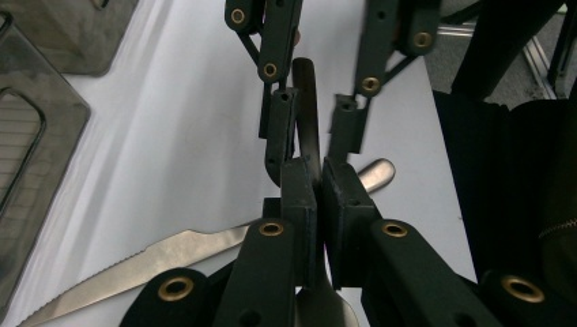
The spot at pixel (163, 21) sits 26.5cm from the camera.
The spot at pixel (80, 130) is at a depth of 20.6cm.
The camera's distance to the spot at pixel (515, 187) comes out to 26.1cm.
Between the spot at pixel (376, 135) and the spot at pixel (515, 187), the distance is 15.3cm.
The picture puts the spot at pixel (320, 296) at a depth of 8.6cm.
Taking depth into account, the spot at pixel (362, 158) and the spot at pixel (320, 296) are 13.2cm apart.
